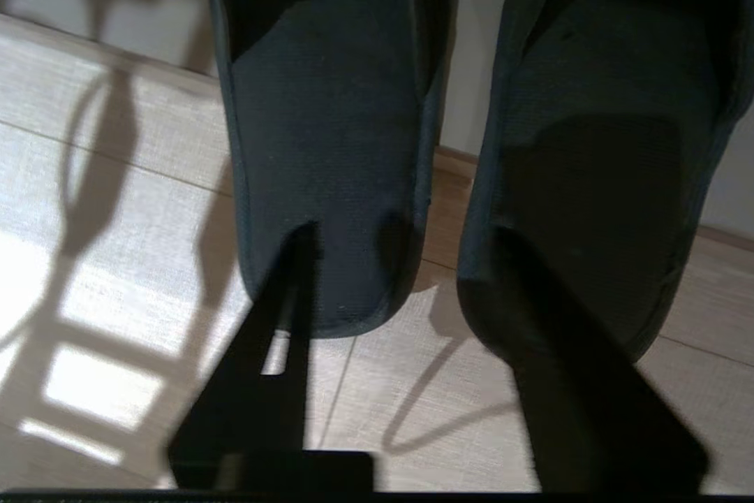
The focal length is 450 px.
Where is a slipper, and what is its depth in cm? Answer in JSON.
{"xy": [330, 67], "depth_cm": 17.2}
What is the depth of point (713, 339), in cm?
24.9
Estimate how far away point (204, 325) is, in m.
0.283
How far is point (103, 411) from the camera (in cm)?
29.4
